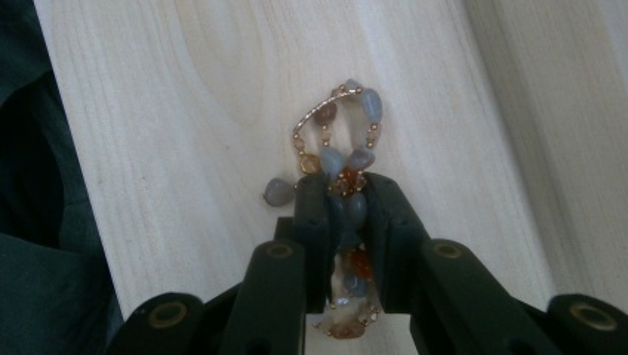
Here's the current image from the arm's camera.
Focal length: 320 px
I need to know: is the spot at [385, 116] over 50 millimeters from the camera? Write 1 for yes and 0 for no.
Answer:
1
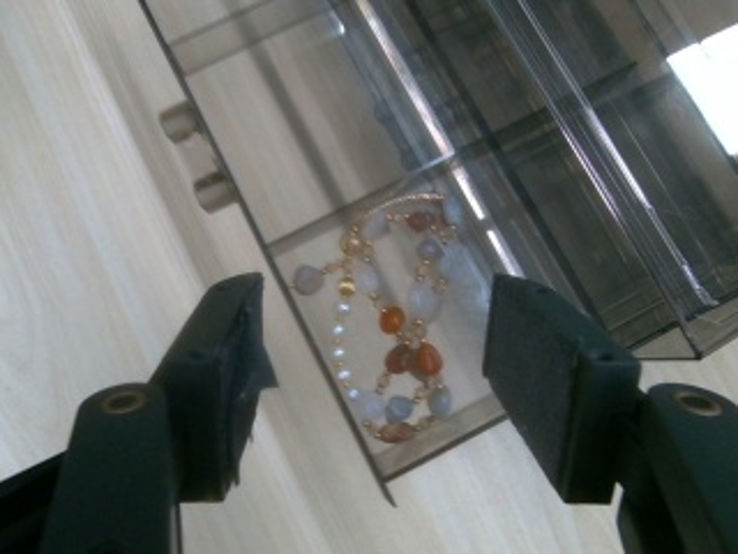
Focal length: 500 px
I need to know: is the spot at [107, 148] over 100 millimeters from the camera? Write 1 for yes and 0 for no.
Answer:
1
